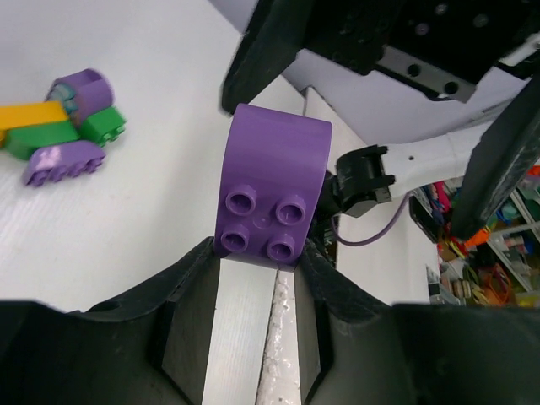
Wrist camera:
Against the yellow brick seen at [49, 111], in depth from the camera, the purple lego brick seen at [278, 151] is closer.
the purple lego brick seen at [278, 151] is the destination; in depth from the camera, the green brick seen at [102, 126] goes closer
If the yellow brick seen at [49, 111] were picked up and set down at the purple lego brick seen at [278, 151], it would have traveled across the image to the right.
The green brick seen at [102, 126] is placed, relative to the purple lego brick seen at [278, 151], to the left in this shot.
